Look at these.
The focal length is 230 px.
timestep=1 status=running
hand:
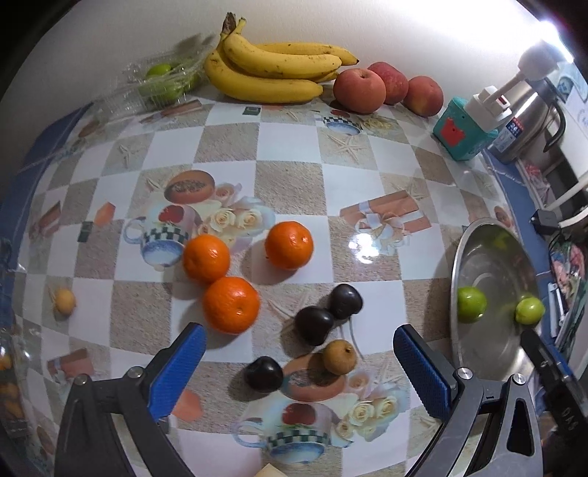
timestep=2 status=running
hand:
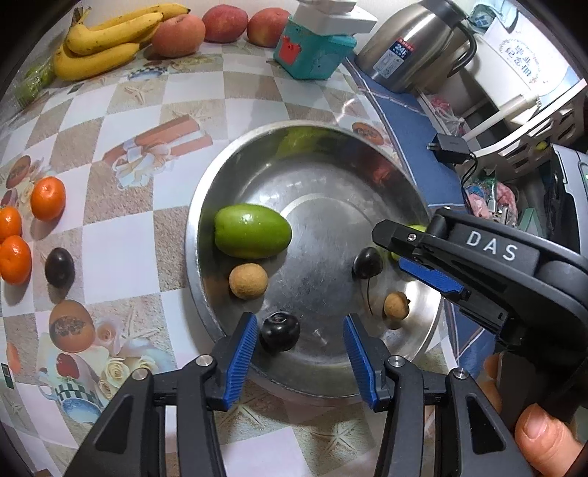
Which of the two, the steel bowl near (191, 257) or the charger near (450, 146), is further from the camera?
the charger
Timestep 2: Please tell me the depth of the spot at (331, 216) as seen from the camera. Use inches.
7.8 inches
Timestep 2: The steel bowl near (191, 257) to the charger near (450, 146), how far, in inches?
16.4 inches
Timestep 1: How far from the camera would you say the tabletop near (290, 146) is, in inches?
8.7 inches
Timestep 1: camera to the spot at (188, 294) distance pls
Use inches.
6.4 inches
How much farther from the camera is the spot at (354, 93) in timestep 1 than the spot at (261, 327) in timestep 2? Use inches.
2.9 inches
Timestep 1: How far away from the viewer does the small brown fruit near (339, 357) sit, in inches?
5.6 inches
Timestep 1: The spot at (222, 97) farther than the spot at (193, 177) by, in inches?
2.0 inches
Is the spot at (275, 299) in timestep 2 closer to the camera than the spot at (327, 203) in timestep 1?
yes
